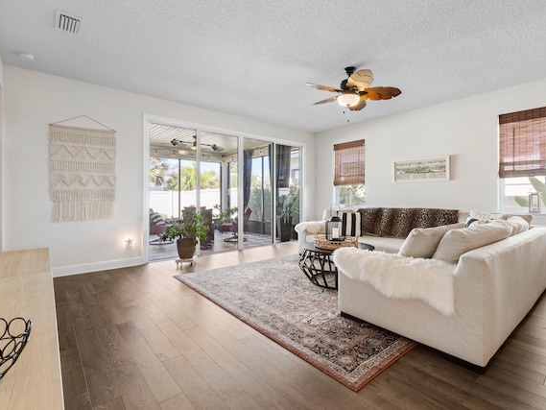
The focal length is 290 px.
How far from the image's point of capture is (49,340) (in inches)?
38.9

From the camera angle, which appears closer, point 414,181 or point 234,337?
point 234,337

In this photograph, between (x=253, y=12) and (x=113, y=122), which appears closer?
(x=253, y=12)

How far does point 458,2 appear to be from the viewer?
7.41ft

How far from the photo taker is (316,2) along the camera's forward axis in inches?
90.4

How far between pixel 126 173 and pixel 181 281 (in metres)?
1.92

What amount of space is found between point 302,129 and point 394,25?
3.95m

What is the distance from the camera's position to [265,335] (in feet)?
7.20

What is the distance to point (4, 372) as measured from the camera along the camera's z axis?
0.79 m

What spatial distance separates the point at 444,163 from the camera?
453 centimetres

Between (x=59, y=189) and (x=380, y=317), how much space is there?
412 centimetres

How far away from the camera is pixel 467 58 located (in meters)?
3.11

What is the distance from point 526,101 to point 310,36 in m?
3.22

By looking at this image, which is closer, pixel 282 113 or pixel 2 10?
pixel 2 10

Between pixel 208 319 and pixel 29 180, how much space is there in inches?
119

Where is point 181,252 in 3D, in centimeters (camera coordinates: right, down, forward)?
(-137, 71, 437)

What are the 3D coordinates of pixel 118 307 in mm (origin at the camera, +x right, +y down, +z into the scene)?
(-1469, 980, 2779)

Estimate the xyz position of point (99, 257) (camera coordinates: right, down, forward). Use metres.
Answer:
(-2.46, 0.75, 4.14)

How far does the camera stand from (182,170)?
16.3 ft

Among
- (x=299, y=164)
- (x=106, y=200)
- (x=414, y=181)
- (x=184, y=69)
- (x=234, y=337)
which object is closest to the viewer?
(x=234, y=337)

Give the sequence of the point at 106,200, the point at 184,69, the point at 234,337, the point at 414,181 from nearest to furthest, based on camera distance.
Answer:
the point at 234,337, the point at 184,69, the point at 106,200, the point at 414,181

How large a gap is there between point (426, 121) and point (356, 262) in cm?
375

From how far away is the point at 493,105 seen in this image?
13.2ft
